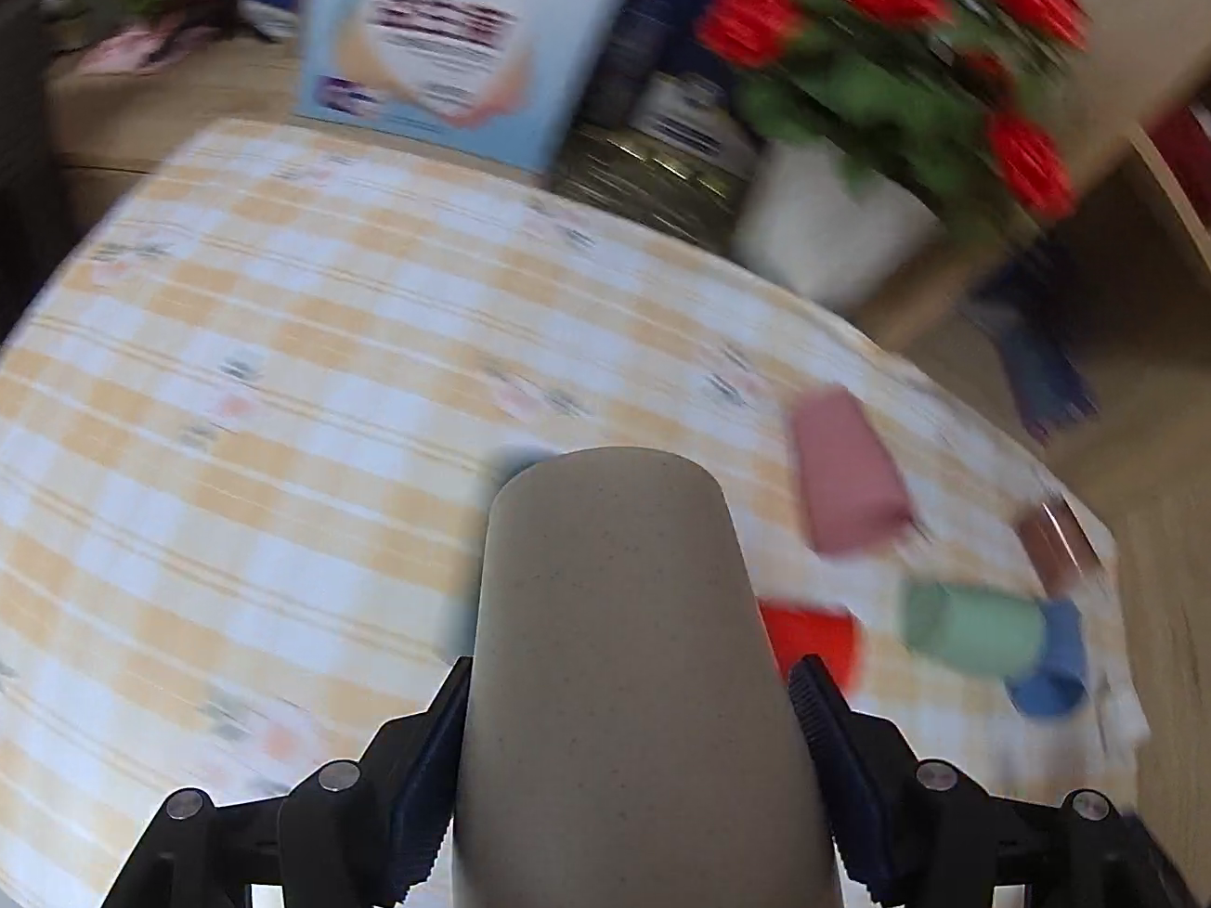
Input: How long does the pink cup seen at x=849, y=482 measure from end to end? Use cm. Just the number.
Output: 11.3
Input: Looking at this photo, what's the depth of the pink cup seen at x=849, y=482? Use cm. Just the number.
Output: 33.0
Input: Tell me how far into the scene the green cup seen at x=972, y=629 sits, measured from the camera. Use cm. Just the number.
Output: 33.4
